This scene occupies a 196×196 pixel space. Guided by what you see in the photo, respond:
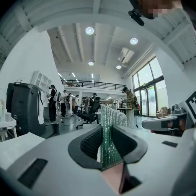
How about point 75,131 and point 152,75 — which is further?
point 152,75

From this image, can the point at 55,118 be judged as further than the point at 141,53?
No

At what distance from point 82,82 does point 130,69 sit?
5239mm

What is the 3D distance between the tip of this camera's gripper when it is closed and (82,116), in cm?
178.6

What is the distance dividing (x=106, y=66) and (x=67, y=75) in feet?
14.61

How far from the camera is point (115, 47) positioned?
3.75m

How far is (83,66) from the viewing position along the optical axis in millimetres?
5634

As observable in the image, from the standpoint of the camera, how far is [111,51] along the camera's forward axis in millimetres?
4132

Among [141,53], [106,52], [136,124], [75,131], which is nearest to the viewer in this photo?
[75,131]

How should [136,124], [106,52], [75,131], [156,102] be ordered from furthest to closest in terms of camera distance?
[106,52] > [156,102] > [136,124] > [75,131]

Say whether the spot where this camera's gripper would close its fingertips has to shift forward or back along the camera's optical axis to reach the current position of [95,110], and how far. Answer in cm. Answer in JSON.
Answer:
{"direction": "forward", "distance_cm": 175.0}

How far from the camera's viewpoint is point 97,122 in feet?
3.56

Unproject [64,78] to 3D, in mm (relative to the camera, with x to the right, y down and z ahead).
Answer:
(-3848, -2205, 6050)

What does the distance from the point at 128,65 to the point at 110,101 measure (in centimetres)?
444.1

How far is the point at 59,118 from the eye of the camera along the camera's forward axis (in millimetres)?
2738

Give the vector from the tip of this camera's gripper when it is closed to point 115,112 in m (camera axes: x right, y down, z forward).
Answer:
(0.010, -0.023, 0.005)

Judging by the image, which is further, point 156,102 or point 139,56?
point 139,56

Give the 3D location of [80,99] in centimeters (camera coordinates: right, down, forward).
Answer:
(-170.0, 16.8, 559.4)

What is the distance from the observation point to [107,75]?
5961 mm

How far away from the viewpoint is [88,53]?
4.76 meters

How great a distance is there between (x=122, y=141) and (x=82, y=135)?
58mm

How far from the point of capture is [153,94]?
2.92m

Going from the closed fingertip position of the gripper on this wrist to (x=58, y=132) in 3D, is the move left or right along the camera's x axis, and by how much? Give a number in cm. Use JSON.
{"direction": "left", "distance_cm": 25.8}

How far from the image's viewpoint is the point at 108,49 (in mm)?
4043

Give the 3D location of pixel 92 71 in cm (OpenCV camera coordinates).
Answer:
(-67.0, -278.9, 577.0)

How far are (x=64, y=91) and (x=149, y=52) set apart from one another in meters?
6.32

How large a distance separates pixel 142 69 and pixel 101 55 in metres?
4.09
